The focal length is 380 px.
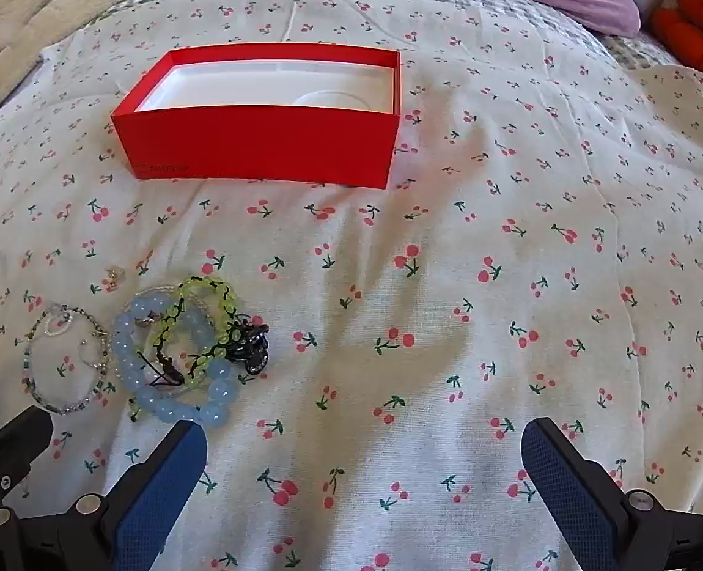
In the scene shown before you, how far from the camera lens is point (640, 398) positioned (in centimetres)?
16.1

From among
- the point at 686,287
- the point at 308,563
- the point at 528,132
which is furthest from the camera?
the point at 528,132

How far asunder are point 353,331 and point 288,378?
0.038 metres

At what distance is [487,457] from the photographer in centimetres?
14.9

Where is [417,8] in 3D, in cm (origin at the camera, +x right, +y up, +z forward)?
(6.9, 31.3, 33.5)

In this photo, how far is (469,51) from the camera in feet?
1.085

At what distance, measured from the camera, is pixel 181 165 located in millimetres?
219

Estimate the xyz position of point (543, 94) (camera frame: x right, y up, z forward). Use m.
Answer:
(0.178, 0.185, 0.290)

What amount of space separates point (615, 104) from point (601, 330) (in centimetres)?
30.8

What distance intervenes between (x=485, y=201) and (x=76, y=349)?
25.5 centimetres

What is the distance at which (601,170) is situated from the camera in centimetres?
25.4

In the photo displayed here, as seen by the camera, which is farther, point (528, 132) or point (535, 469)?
point (528, 132)

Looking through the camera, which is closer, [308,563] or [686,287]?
[308,563]

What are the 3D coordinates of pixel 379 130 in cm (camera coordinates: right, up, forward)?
(1.4, 8.5, 19.3)

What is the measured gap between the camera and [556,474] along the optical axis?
0.076 m

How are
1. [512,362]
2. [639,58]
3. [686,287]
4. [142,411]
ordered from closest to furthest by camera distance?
[142,411]
[512,362]
[686,287]
[639,58]

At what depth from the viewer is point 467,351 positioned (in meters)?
0.175

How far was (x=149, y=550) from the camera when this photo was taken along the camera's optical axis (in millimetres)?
60

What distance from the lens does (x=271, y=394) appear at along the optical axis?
16.6 centimetres

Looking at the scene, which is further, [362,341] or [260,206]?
[260,206]

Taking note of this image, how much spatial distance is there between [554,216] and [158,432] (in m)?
0.262

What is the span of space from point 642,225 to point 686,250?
5.3 centimetres

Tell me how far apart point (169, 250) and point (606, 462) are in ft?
0.871
